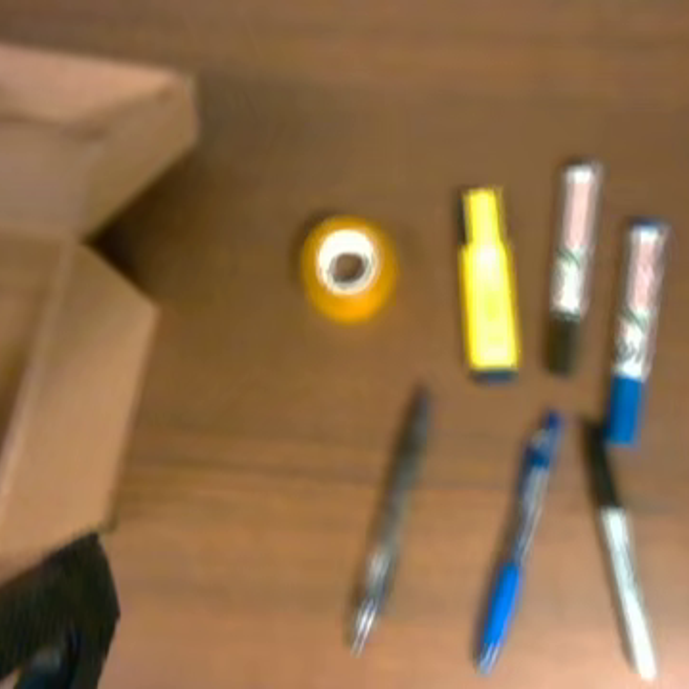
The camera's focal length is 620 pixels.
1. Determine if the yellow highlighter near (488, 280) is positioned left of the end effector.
no
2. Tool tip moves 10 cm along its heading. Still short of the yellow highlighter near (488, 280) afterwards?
yes
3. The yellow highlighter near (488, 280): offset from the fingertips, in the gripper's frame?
right 3.8 cm, then down 4.7 cm, then forward 27.6 cm
